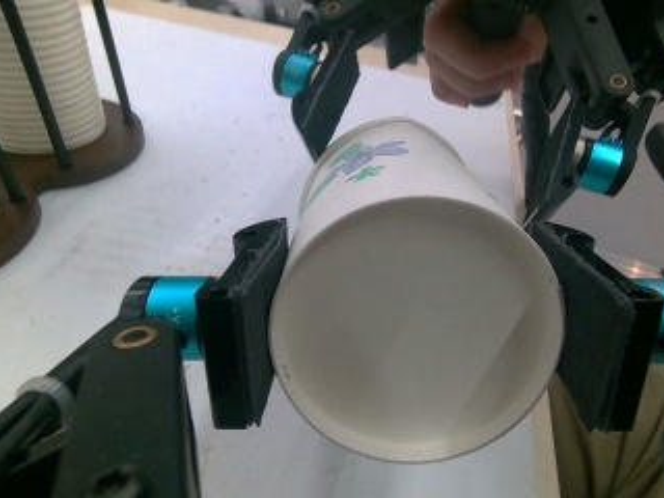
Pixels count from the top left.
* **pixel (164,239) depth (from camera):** 11.0 inches.
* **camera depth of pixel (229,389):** 3.1 inches.
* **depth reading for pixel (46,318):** 9.1 inches.
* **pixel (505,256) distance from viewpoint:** 3.0 inches.
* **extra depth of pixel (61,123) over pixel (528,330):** 8.6 inches.
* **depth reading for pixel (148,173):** 12.9 inches.
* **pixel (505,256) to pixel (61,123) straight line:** 12.3 inches.
